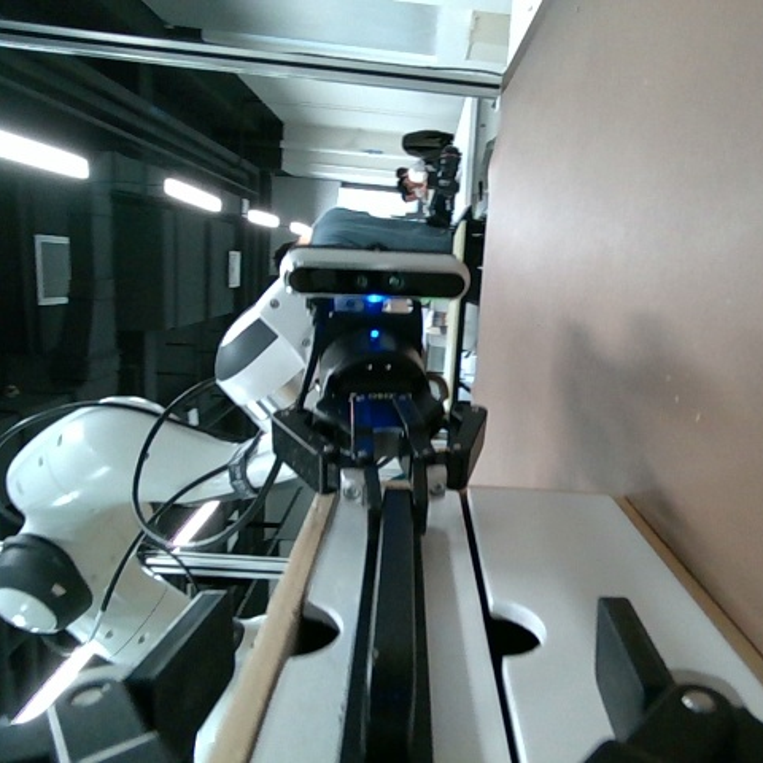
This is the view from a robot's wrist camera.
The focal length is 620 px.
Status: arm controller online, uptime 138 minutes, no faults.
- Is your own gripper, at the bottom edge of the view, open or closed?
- My gripper is open, with its two fingers far apart.
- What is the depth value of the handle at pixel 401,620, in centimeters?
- The camera is 19.5 cm from the handle at pixel 401,620.
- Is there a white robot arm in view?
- Yes, a white robot arm is in view.
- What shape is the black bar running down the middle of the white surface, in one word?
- Rectangular
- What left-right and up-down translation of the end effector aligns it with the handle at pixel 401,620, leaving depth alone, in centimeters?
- Needs 0.8 cm to the left and 1.9 cm down to point at the handle at pixel 401,620.
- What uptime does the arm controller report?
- The arm controller reports an uptime of 138 minutes.
